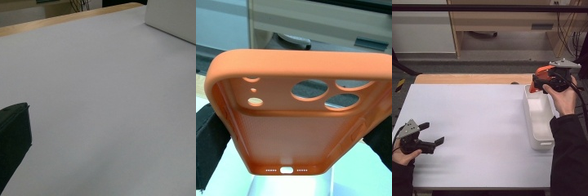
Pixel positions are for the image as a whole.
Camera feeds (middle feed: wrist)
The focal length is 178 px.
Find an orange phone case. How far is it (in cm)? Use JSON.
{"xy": [304, 118], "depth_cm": 8.6}
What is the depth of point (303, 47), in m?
1.818
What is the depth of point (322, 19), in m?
1.201
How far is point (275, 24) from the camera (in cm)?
133.1
